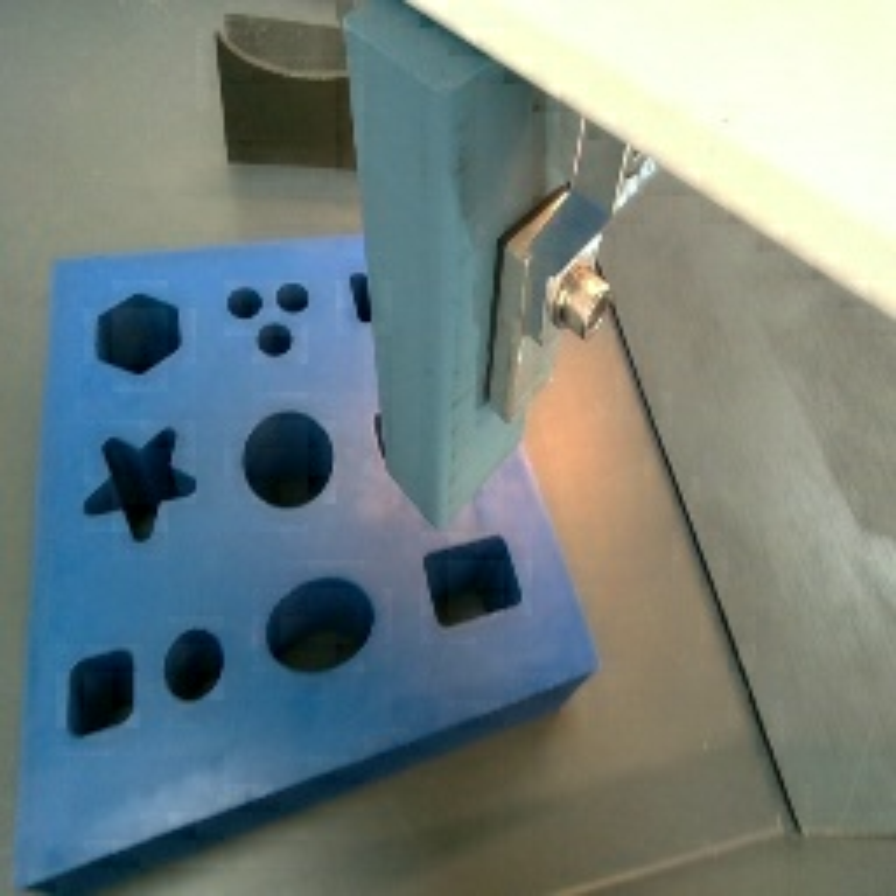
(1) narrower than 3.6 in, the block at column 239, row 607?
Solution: nope
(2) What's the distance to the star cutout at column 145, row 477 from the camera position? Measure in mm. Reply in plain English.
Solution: In camera coordinates, the star cutout at column 145, row 477 has a depth of 265 mm.
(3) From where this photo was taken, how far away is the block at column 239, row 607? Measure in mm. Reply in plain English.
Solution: Along the camera's viewing axis, the block at column 239, row 607 is 231 mm out.
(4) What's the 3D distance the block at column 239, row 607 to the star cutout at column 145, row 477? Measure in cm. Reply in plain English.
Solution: Going straight from the block at column 239, row 607 to the star cutout at column 145, row 477 covers 8 cm.
